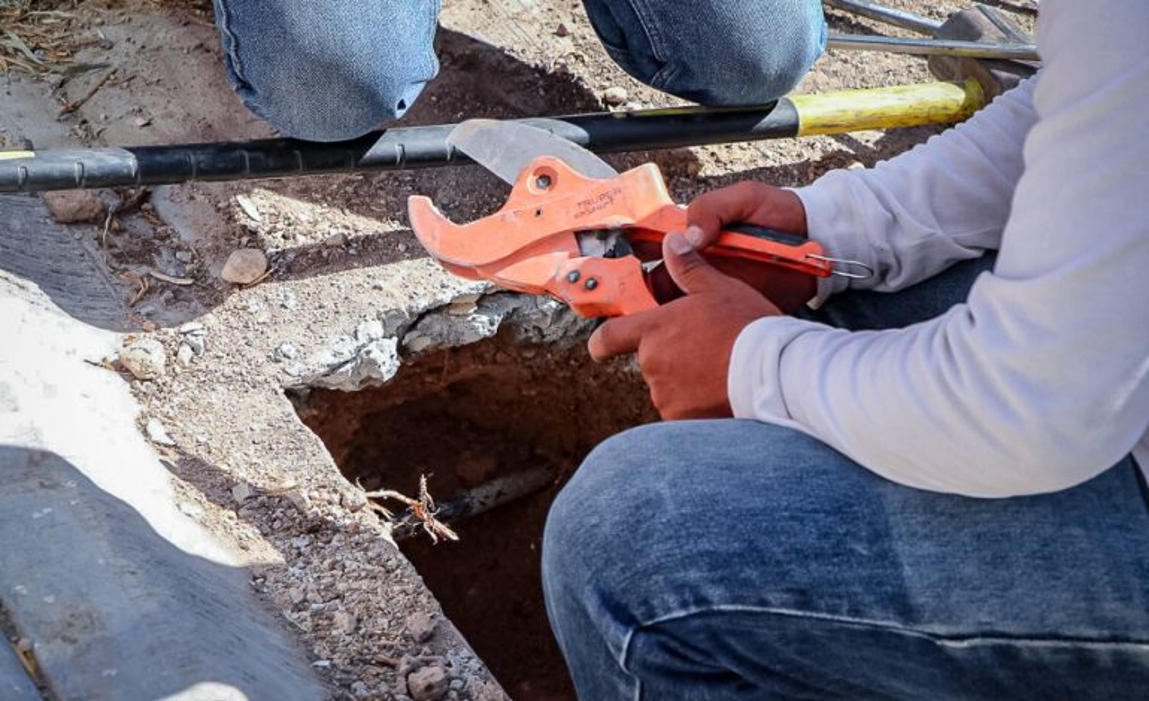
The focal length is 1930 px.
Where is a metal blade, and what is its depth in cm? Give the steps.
Location: (521, 148)
Endpoints: (448, 136), (617, 170)
Size in the image = sqrt((617 - 448)^2 + (170 - 136)^2) = 172 px
Physical size ≈ 10.3 cm
Distance = focal length * physical size / size in the image = 1930 * 10.3 / 172 = 115.6 cm
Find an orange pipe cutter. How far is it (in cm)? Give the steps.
Location: (591, 236)
Endpoints: (412, 227), (864, 267)
Size in the image = sqrt((864 - 412)^2 + (267 - 227)^2) = 454 px
Physical size ≈ 25.6 cm
Distance = focal length * physical size / size in the image = 1930 * 25.6 / 454 = 108.8 cm
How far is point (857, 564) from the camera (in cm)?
90.3
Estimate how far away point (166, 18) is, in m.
1.450
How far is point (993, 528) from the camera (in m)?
0.899
